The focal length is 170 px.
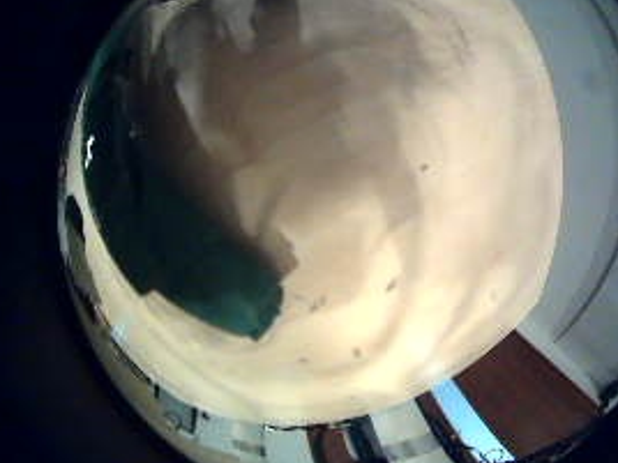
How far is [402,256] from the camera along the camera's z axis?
0.07 metres

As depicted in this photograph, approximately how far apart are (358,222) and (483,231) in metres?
0.08

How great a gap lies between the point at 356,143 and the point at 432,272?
0.08 metres

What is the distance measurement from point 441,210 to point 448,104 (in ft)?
0.16

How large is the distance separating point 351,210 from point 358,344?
0.09 m

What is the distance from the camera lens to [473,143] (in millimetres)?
47

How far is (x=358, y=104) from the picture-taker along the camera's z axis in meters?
0.05

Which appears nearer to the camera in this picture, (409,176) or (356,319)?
(409,176)

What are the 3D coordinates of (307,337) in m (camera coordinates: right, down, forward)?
(-0.004, 0.062, 0.097)

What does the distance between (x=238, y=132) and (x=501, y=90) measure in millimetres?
127

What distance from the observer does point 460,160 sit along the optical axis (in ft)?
0.17

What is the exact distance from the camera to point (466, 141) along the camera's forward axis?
0.05 metres

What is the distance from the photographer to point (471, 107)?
3.9 cm

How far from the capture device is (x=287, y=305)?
0.09 m

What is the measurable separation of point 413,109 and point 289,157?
0.05 m

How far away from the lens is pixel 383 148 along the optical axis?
0.177ft

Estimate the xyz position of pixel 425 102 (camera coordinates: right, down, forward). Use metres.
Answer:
(0.041, -0.049, 0.043)

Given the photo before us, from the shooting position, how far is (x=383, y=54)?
37 millimetres

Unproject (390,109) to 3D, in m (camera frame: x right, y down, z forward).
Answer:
(0.027, -0.044, 0.047)

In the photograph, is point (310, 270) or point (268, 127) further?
point (310, 270)

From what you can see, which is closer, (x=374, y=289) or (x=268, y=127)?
(x=268, y=127)
